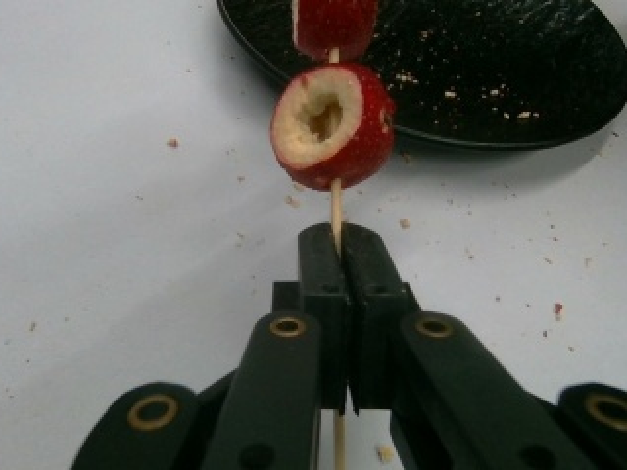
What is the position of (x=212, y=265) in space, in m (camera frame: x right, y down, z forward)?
(-0.034, 0.010, 0.141)

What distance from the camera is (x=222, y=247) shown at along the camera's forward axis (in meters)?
0.145

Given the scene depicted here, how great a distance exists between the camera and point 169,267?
0.451ft

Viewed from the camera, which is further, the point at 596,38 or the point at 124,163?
the point at 596,38

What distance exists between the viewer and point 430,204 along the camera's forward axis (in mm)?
171

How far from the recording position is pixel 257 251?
146 millimetres

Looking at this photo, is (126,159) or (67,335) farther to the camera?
(126,159)

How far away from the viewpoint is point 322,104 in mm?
89

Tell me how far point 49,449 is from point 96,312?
0.124 feet

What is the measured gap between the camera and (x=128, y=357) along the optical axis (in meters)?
0.119

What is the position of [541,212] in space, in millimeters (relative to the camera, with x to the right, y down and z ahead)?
(94, -9, 179)

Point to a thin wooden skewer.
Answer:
[334,208]

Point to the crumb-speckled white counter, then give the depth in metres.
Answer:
[53,196], 0.145 metres

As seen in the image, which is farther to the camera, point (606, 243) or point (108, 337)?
point (606, 243)

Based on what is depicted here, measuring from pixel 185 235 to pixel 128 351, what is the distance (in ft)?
0.140

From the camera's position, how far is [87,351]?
4.66 inches

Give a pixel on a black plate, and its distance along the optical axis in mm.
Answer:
[504, 67], 219 mm

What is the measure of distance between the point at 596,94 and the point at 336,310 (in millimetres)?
193

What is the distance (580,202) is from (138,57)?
0.208 meters

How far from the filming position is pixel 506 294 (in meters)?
0.153
